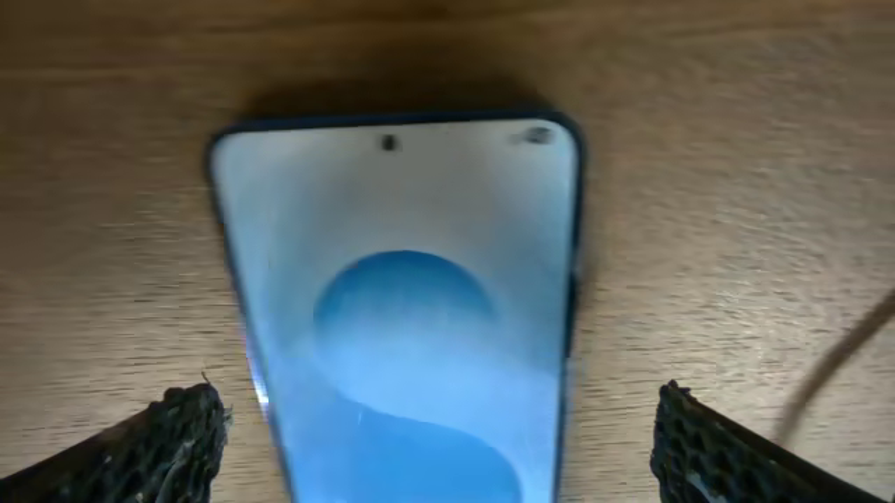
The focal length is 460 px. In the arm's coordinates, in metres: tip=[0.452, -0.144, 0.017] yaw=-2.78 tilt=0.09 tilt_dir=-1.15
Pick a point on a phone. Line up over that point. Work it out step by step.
Phone: pixel (399, 217)
Spot straight below the gripper: (445, 368)
Gap right in the image ~ -0.011 m
Gap up in the image ~ 0.037 m
Image right, in the arm's axes = (cos(yaw), sin(yaw)) = (cos(-2.78), sin(-2.78)) = (-0.935, -0.354)
Image up, in the arm's axes = (-sin(yaw), cos(yaw)) = (0.354, -0.935)
Move = gap right * image right + gap up * image up = -0.011 * (-0.935, -0.354) + 0.037 * (0.354, -0.935) = (0.023, -0.031) m
New position = tip + move = (0.452, -0.144) + (0.023, -0.031) = (0.475, -0.175) m
Distance to move = sqrt(0.023**2 + (-0.031)**2) = 0.039 m
Already lined up (within 0.02 m)? 0.039 >= 0.02, so no
